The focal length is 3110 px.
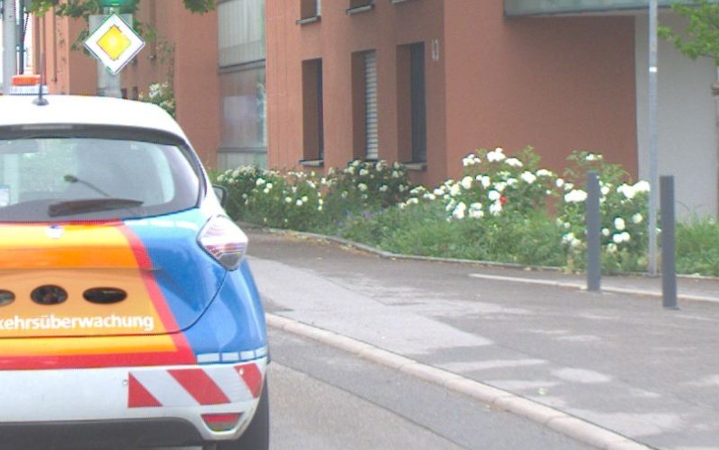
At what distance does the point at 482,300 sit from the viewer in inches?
862

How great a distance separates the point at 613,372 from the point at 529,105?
20.0m

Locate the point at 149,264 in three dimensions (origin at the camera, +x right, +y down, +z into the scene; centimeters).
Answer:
(-76, 14, 1123)

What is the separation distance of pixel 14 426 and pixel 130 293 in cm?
63

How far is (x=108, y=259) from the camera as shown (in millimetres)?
11165

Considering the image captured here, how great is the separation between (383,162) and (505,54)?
2269 millimetres

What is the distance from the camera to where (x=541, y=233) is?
27.3 metres

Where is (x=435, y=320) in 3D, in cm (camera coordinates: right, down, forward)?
(49, 61, 2014)

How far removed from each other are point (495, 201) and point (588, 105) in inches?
284

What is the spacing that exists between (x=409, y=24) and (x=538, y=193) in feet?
35.4

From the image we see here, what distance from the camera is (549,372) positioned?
16687mm

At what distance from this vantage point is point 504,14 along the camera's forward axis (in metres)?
36.5

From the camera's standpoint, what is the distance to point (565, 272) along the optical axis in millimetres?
25797

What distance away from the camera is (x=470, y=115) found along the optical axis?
3672 cm

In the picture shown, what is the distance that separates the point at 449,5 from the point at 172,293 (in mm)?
26715

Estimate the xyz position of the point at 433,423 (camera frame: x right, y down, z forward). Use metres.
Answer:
(0.35, 0.93, 14.71)

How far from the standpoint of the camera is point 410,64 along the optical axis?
40433 mm

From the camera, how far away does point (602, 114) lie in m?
36.8
